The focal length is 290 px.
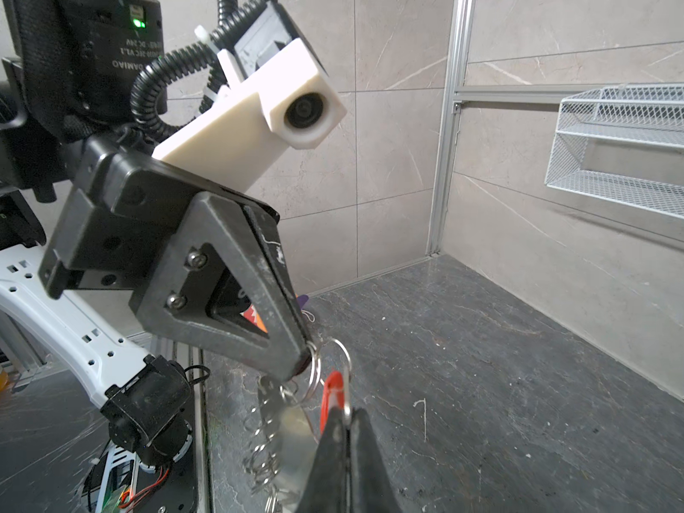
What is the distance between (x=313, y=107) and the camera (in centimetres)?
13.3

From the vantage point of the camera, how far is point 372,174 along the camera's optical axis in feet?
2.54

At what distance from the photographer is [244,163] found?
15.1cm

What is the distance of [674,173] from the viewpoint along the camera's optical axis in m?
0.44

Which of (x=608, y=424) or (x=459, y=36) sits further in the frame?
(x=459, y=36)

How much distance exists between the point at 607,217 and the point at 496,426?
0.42 m

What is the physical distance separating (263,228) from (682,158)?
63.9cm

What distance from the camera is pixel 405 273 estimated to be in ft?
2.66

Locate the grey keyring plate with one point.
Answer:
[288, 426]

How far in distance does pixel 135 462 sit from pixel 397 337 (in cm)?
46.5

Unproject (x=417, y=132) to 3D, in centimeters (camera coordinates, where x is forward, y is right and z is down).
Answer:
(78.2, 20.7, -31.9)

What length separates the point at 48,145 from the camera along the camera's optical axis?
182 millimetres

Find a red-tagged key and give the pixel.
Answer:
(331, 395)

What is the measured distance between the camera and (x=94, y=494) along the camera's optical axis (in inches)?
15.42

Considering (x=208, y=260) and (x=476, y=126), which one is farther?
(x=476, y=126)

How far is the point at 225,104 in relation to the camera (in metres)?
0.13

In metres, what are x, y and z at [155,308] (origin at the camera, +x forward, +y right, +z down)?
(0.134, -0.085, 0.022)

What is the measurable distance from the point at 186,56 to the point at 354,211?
26.24 inches

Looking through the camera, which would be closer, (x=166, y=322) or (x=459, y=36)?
(x=166, y=322)
